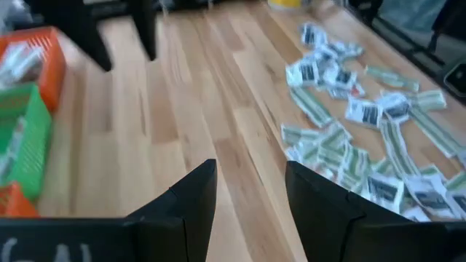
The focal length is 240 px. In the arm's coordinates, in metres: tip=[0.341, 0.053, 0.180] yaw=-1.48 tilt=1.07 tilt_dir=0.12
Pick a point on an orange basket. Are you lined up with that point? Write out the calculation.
Orange basket: pixel (40, 62)
Spot straight below the gripper: below the picture
Error right in the picture ~ -0.326 m
Error up in the picture ~ 0.271 m
Picture right, in the arm's axes = (cos(yaw), sin(yaw)) = (cos(-1.48), sin(-1.48)) = (0.091, -0.996)
Picture up, in the arm's axes = (-sin(yaw), cos(yaw)) = (0.996, 0.091)
Move = error right * picture right + error up * picture up = -0.326 * (0.091, -0.996) + 0.271 * (0.996, 0.091) = (0.240, 0.349) m
Goal = tip + move = (0.341, 0.053) + (0.240, 0.349) = (0.581, 0.402) m
Length of the move = sqrt(0.240**2 + 0.349**2) = 0.424 m
Lined up (within 0.02 m)? 0.424 >= 0.02, so no
